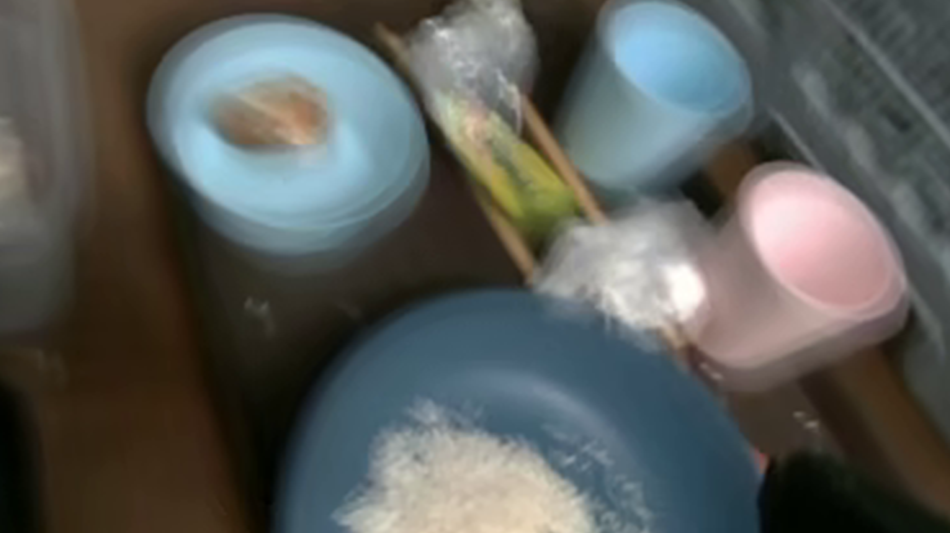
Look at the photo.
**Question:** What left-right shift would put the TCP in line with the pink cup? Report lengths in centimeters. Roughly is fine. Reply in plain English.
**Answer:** Measured left/right from the fingertips, the pink cup sits 20cm right.

